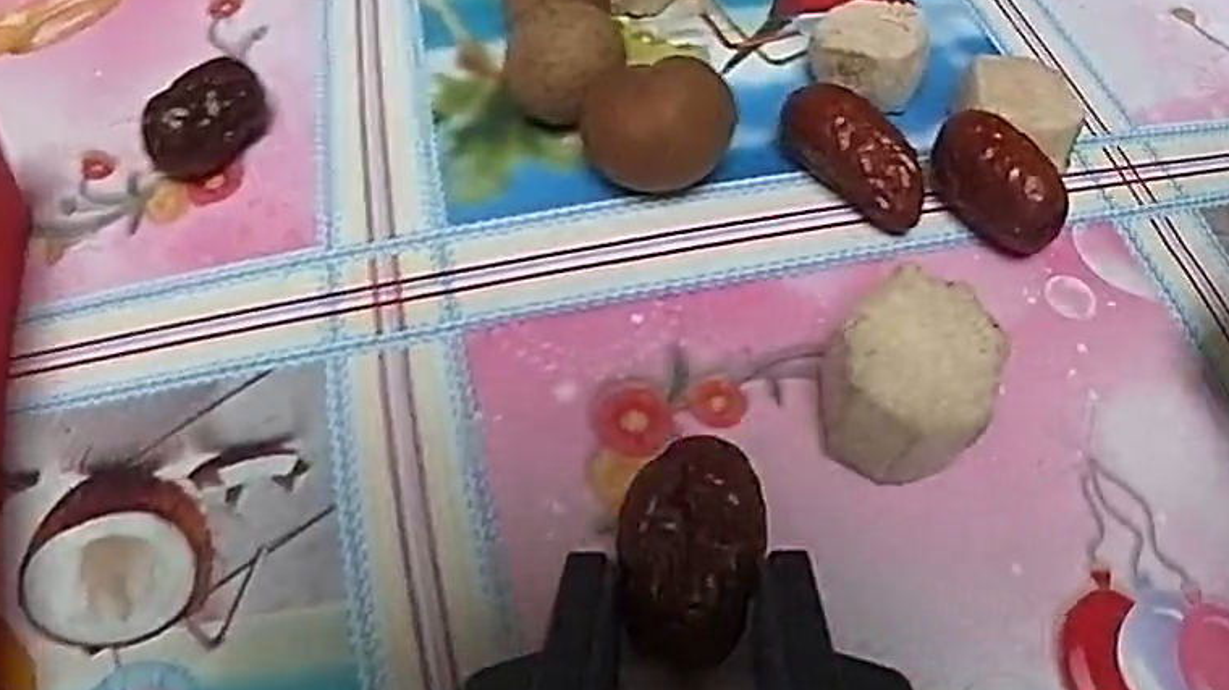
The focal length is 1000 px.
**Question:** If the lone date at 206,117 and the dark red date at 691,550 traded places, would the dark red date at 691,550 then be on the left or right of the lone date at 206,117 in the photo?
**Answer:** Left

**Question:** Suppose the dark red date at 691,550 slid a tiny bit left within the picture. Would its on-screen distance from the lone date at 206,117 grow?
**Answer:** No

